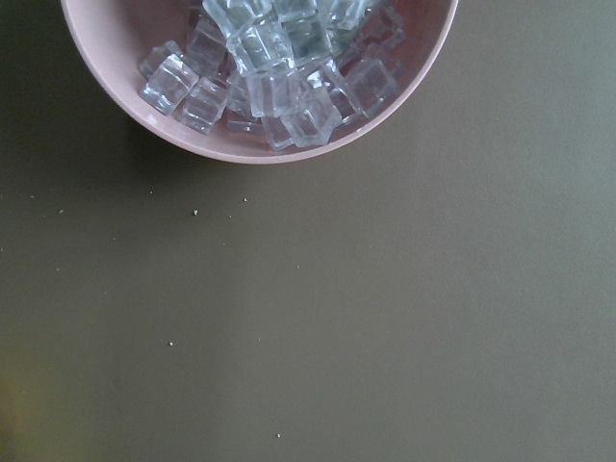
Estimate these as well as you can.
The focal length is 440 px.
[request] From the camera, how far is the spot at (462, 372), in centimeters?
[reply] Maybe 33.2 centimeters.
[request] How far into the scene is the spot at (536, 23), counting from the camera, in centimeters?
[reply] The spot at (536, 23) sits about 31.0 centimeters away.
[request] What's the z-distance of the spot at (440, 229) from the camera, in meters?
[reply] About 0.323 meters from the camera.
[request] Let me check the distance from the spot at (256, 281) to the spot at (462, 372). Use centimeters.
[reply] Around 16.8 centimeters.
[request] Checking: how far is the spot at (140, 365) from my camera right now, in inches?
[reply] It's 13.2 inches away.
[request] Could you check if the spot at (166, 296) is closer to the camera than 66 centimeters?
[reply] Yep
